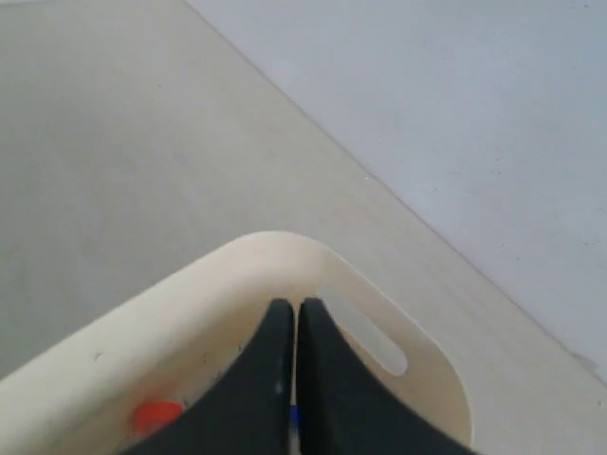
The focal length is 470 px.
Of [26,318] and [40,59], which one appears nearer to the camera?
[26,318]

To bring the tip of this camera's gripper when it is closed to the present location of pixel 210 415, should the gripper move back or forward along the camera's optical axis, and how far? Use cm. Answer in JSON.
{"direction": "back", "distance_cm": 5.1}

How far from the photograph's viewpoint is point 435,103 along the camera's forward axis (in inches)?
19.23

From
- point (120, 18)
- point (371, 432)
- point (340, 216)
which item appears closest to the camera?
point (371, 432)

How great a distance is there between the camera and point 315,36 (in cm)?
58.6

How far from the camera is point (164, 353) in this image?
1.108ft

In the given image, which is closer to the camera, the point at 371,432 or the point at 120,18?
the point at 371,432

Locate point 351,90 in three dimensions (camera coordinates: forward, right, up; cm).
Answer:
(57.4, 6.1, 14.3)

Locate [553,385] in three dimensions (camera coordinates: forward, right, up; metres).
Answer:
(0.435, 0.232, -0.164)

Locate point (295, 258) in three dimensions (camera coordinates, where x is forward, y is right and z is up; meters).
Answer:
(0.324, -0.004, -0.036)

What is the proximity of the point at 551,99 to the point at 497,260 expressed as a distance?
0.179 m

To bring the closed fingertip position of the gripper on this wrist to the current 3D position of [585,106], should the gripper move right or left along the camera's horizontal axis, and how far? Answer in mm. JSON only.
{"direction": "right", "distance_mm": 230}

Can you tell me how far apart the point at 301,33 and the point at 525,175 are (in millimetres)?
330

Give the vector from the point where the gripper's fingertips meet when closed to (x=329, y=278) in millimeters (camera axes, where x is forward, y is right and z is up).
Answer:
(202, 20, -17)

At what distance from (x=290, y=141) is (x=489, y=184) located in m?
0.253

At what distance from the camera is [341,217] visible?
534 millimetres

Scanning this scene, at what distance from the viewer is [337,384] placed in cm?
7.9

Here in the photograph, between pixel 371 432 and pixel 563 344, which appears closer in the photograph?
pixel 371 432

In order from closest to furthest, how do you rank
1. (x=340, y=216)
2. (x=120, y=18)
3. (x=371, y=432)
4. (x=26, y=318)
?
1. (x=371, y=432)
2. (x=26, y=318)
3. (x=340, y=216)
4. (x=120, y=18)

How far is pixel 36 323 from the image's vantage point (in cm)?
37.8

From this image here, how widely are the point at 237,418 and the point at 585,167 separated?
41.9 centimetres

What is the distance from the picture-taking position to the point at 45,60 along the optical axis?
62.1 cm

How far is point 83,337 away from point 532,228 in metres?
0.399

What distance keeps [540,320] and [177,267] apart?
37.0cm

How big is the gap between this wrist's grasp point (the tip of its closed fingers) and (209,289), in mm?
212

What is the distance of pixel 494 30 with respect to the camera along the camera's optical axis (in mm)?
417

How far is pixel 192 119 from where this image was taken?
598 mm
